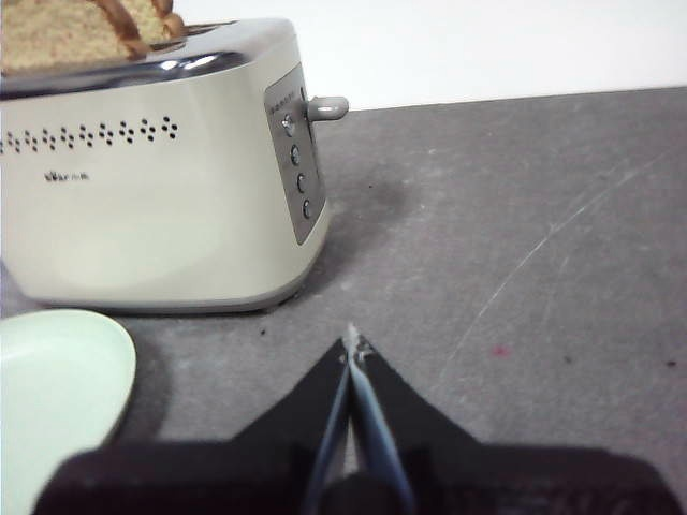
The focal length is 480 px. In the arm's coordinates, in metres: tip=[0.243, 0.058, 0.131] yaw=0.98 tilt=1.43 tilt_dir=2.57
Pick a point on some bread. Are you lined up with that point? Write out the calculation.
Bread: at (64, 37)
Where the gripper would land if lowered vertically: below the image
Offset right in the image ≈ -0.160 m
Offset up in the image ≈ 0.212 m
Image right, in the arm's axes = (cos(yaw), sin(yaw)) = (cos(0.98), sin(0.98)) = (0.557, 0.830)
Image up, in the arm's axes = (-sin(yaw), cos(yaw)) = (-0.830, 0.557)
Move = offset right · image right + offset up · image up = -0.160 · (0.557, 0.830) + 0.212 · (-0.830, 0.557) = (-0.265, -0.015) m
Goal = tip + move = (0.243, 0.058) + (-0.265, -0.015) = (-0.022, 0.043) m
Length of the move = √((-0.265)² + (-0.015)²) = 0.265 m
Lined up (within 0.02 m)? 0.265 ≥ 0.02, so no
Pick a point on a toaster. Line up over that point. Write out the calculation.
Toaster: at (162, 173)
Where the gripper would land if lowered vertically: below the image
Offset right in the image ≈ -0.113 m
Offset up in the image ≈ 0.175 m
Image right, in the arm's axes = (cos(yaw), sin(yaw)) = (cos(0.98), sin(0.98)) = (0.557, 0.830)
Image up, in the arm's axes = (-sin(yaw), cos(yaw)) = (-0.830, 0.557)
Move = offset right · image right + offset up · image up = -0.113 · (0.557, 0.830) + 0.175 · (-0.830, 0.557) = (-0.208, 0.004) m
Goal = tip + move = (0.243, 0.058) + (-0.208, 0.004) = (0.035, 0.062) m
Length of the move = √((-0.208)² + 0.004²) = 0.208 m
Already lined up (within 0.02 m)? 0.208 ≥ 0.02, so no
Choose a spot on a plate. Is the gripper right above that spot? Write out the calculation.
Plate: at (54, 387)
Where the gripper would land if lowered vertically: below the image
Offset right in the image ≈ -0.208 m
Offset up in the image ≈ 0.130 m
Image right, in the arm's axes = (cos(yaw), sin(yaw)) = (cos(0.98), sin(0.98)) = (0.557, 0.830)
Image up, in the arm's axes = (-sin(yaw), cos(yaw)) = (-0.830, 0.557)
Move = offset right · image right + offset up · image up = -0.208 · (0.557, 0.830) + 0.130 · (-0.830, 0.557) = (-0.224, -0.100) m
Goal = tip + move = (0.243, 0.058) + (-0.224, -0.100) = (0.019, -0.042) m
Length of the move = √((-0.224)² + (-0.100)²) = 0.245 m
Lined up (within 0.02 m)? 0.245 ≥ 0.02, so no
